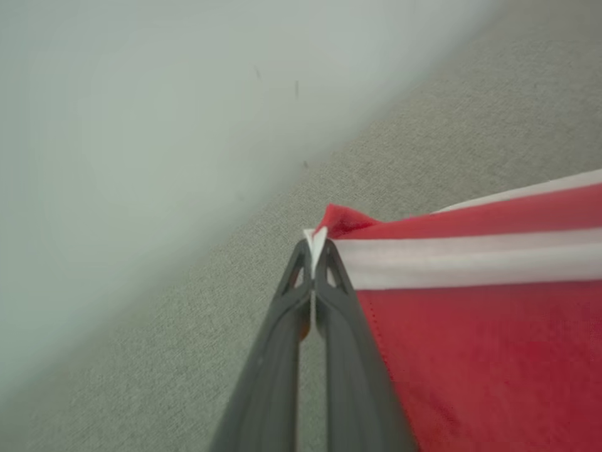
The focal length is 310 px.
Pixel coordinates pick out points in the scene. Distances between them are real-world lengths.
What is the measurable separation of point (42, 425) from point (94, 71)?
0.25 m

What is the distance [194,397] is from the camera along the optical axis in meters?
0.15

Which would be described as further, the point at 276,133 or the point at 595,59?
the point at 276,133

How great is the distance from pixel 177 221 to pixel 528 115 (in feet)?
1.07

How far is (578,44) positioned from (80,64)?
1.269ft

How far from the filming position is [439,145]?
0.672ft

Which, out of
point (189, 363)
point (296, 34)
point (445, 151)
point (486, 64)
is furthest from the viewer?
point (296, 34)

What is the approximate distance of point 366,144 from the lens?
232 millimetres

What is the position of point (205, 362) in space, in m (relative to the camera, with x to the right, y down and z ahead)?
(-0.051, 0.073, 0.158)

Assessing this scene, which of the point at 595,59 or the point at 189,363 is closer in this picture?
the point at 189,363

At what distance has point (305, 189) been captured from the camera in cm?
22.3

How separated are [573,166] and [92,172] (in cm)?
35.3

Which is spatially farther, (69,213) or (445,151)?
(69,213)

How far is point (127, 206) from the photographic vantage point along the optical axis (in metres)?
0.30

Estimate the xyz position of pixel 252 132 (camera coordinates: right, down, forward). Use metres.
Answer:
(-0.053, -0.103, 0.339)

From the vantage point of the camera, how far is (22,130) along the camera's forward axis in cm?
23.0

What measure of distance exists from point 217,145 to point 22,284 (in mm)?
228

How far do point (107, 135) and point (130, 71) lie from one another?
0.186 ft

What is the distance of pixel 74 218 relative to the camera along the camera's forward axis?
0.28 m

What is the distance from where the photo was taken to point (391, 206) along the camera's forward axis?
185 mm

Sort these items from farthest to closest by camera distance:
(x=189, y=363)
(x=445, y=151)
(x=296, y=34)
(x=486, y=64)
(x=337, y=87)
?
(x=337, y=87) > (x=296, y=34) > (x=486, y=64) > (x=445, y=151) > (x=189, y=363)

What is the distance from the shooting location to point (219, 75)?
29.3 centimetres

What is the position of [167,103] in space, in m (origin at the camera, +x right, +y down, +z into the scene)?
(-0.120, -0.111, 0.279)
